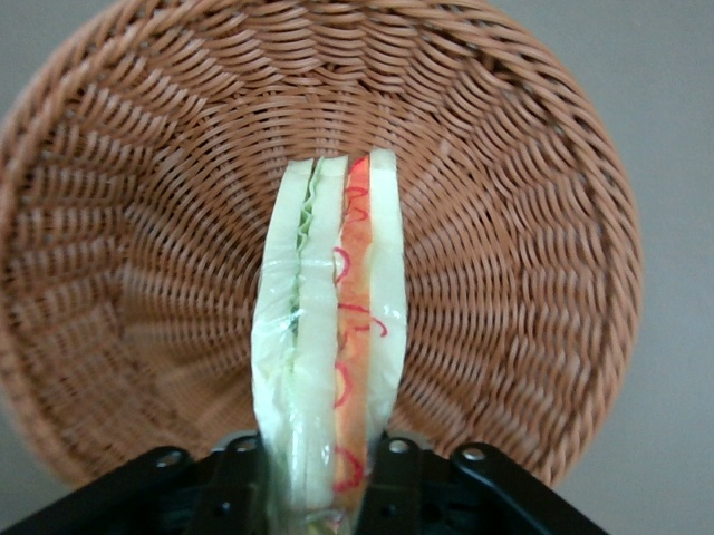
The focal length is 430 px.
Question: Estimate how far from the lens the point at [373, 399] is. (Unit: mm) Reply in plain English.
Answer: It's about 121 millimeters away.

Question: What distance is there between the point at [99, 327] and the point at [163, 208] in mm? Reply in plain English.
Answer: Just about 72 millimeters.

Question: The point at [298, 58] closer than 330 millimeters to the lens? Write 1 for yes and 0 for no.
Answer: 1

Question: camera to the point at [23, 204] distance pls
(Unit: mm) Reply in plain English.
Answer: I'd estimate 181 millimeters.

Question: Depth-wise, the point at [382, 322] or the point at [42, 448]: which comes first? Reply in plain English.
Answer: the point at [382, 322]

